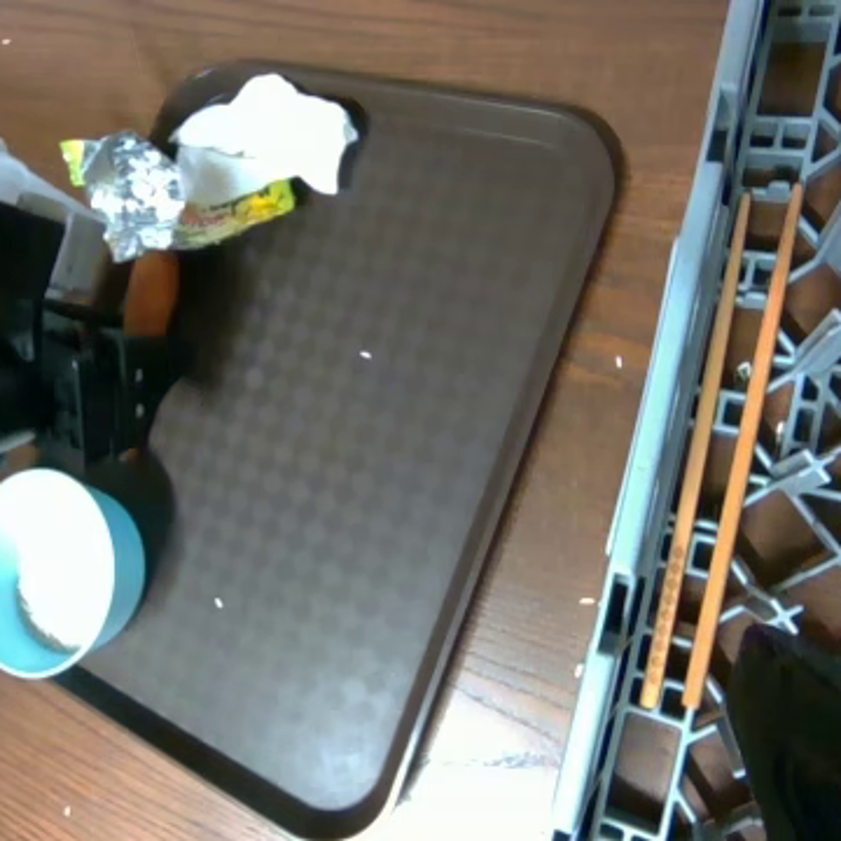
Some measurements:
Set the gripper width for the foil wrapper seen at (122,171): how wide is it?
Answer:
62 millimetres.
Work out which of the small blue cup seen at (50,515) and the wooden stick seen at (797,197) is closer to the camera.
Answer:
The wooden stick.
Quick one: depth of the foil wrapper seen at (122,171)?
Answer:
473 millimetres.
